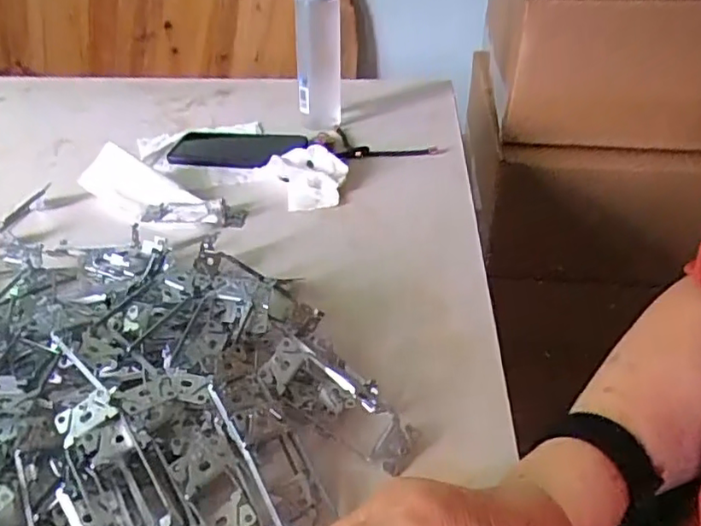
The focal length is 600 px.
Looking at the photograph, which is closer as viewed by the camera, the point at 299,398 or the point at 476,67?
the point at 299,398

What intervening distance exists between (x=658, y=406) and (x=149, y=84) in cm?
83.9

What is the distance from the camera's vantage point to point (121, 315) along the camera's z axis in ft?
1.305

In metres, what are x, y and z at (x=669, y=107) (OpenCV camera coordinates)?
(0.451, -0.221, 0.887)

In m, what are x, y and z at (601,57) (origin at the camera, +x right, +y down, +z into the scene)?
(0.336, -0.276, 0.834)

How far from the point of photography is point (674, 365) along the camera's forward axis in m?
0.353

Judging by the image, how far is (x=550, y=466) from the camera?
1.028 feet

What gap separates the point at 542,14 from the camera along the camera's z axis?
2.503 feet

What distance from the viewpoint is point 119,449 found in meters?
0.325

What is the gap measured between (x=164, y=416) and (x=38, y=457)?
0.236 feet

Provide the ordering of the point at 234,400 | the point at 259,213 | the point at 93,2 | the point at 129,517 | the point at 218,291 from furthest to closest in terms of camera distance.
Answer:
the point at 93,2, the point at 259,213, the point at 218,291, the point at 234,400, the point at 129,517

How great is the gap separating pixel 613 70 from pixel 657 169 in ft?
0.499

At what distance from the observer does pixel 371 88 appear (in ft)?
2.933

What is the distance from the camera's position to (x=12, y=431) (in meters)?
0.328

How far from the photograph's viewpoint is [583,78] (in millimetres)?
845

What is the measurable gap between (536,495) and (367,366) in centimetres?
16.6

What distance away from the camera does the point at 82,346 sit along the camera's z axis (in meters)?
0.369

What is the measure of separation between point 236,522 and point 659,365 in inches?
9.89

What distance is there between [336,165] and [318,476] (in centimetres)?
38.2

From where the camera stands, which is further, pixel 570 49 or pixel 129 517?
pixel 570 49

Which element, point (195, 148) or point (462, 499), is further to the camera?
point (195, 148)

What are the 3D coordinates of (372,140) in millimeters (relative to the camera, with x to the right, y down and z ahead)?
(28, -162, 798)

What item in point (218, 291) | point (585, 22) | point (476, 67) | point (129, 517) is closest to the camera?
point (129, 517)
